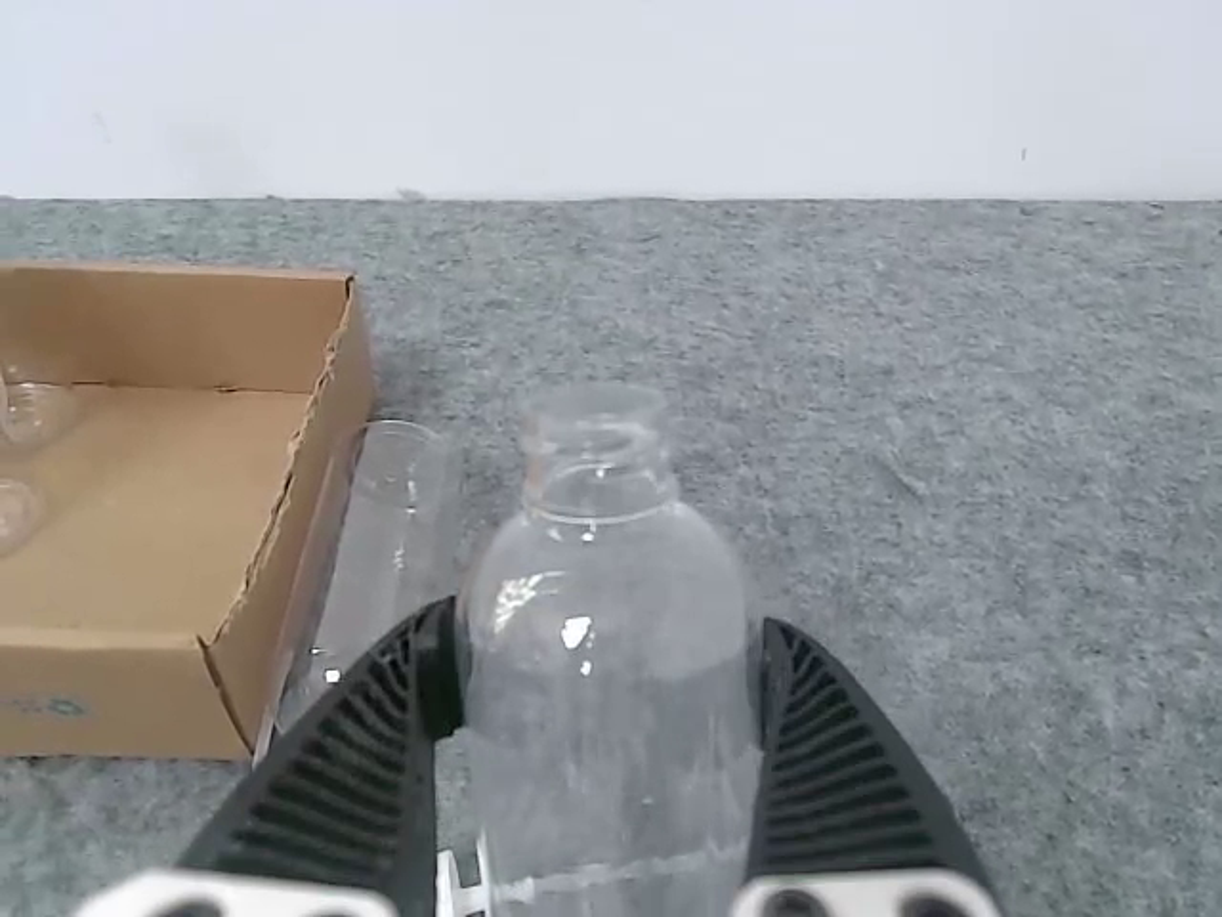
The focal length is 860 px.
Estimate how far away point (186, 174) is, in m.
0.441
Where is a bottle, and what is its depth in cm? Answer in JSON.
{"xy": [608, 631], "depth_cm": 12.7}
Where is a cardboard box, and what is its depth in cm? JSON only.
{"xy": [218, 381], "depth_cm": 32.9}
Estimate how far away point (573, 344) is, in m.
0.376
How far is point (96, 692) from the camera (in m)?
0.198
